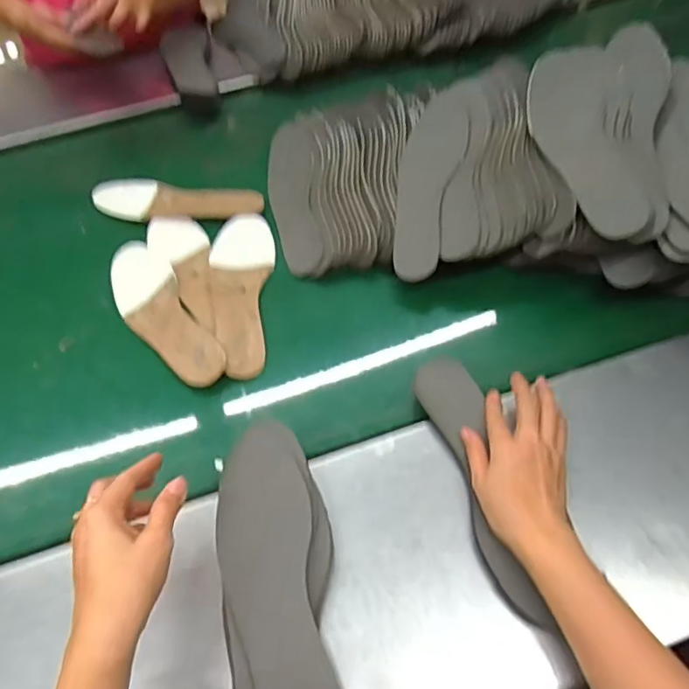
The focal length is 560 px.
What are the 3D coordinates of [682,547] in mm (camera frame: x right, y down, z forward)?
(292, 175, 487)

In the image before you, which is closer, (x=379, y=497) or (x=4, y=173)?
(x=379, y=497)

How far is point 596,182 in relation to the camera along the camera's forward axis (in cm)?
62.0

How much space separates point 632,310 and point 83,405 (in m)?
0.625

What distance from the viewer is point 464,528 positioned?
1.645 feet

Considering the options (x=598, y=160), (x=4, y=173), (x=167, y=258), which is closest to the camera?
(x=598, y=160)

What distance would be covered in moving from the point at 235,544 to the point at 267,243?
1.359 feet

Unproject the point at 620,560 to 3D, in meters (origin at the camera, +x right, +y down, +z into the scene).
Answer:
(0.240, 0.188, 0.490)

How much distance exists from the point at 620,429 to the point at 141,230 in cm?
64.7

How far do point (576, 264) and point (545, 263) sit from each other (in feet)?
0.122

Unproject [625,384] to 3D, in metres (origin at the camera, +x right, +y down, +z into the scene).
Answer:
(0.290, 0.041, 0.581)

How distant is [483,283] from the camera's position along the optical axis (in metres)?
0.690

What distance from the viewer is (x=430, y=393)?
22.91 inches

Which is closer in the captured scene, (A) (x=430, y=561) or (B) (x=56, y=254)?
(A) (x=430, y=561)

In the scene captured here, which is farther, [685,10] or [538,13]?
[685,10]

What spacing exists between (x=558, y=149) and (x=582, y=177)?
53 mm

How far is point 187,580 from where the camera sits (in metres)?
0.494

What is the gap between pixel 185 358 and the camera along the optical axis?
25.34 inches

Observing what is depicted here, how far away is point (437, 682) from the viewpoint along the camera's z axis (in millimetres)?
444

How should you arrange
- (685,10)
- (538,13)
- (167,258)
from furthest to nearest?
1. (685,10)
2. (538,13)
3. (167,258)

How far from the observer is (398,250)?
2.236ft

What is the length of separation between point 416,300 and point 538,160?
21.5cm

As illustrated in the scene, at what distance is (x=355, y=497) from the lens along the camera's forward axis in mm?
523
